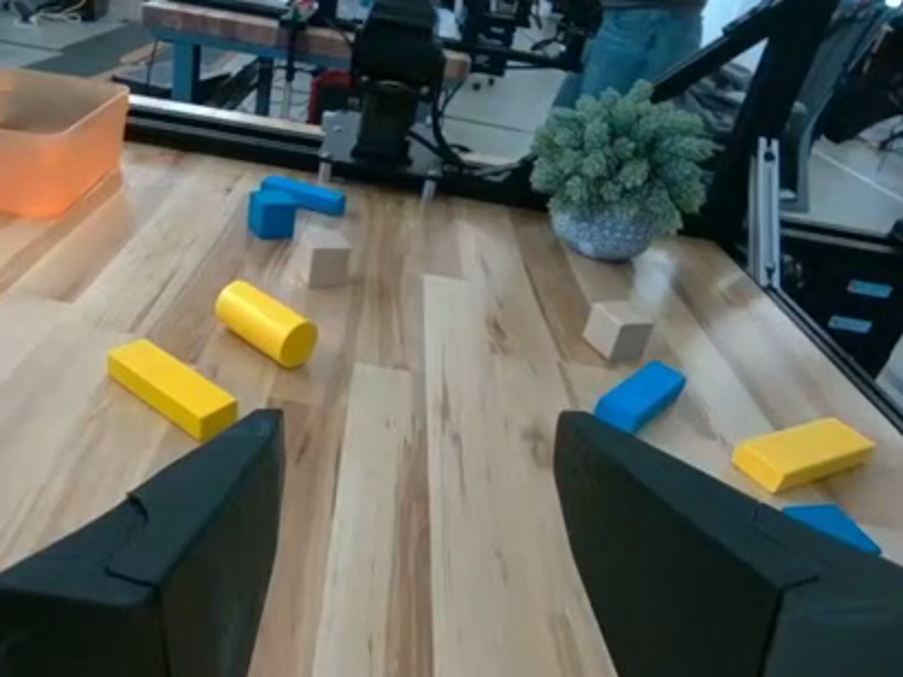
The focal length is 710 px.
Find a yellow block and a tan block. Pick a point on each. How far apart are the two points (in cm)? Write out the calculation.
Yellow block: pixel (154, 374), depth ≈ 36.6 cm
Tan block: pixel (618, 328), depth ≈ 47.8 cm
Offset in the image plane ≈ 27.9 cm
Depth offset = 47.8 − 36.6 = 11.2 cm
Total distance = √(offset in the image plane² + depth offset²) = √(27.9² + 11.2²) = 30.1 cm
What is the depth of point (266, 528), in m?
0.093
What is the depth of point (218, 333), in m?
0.441
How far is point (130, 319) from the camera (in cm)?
43.8
